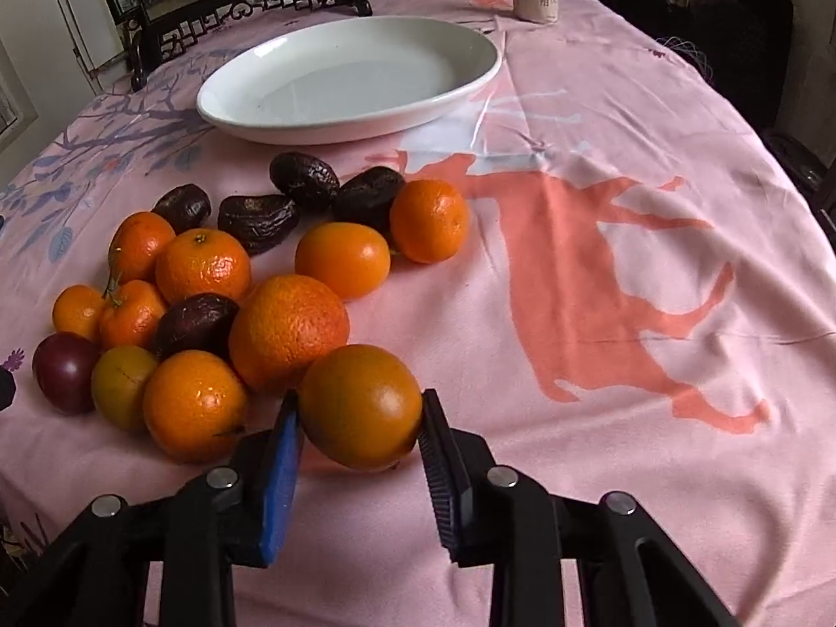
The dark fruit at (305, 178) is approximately 24 millimeters in width.
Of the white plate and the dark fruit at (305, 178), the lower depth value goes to the dark fruit.
